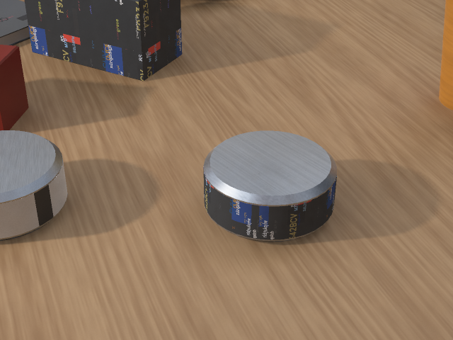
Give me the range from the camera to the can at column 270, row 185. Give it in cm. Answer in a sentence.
The can at column 270, row 185 lies at roughly 45.1 cm from the camera.
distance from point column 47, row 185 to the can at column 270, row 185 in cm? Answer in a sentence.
The can at column 270, row 185 lies at a distance from point column 47, row 185 of about 13.7 cm.
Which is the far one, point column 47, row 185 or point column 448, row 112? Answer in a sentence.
As for point column 47, row 185 and point column 448, row 112, the farther away is point column 448, row 112.
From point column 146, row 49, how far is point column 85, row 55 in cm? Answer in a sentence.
Between point column 146, row 49 and point column 85, row 55, the distance is 6.4 cm.
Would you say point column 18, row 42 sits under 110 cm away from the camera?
Yes
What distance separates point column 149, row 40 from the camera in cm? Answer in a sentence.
Along the camera's viewing axis, point column 149, row 40 is 63.8 cm out.
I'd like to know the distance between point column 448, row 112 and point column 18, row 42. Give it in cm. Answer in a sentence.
The distance separating point column 448, row 112 and point column 18, row 42 is roughly 40.2 cm.
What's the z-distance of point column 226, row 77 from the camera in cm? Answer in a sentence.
Along the camera's viewing axis, point column 226, row 77 is 65.4 cm out.
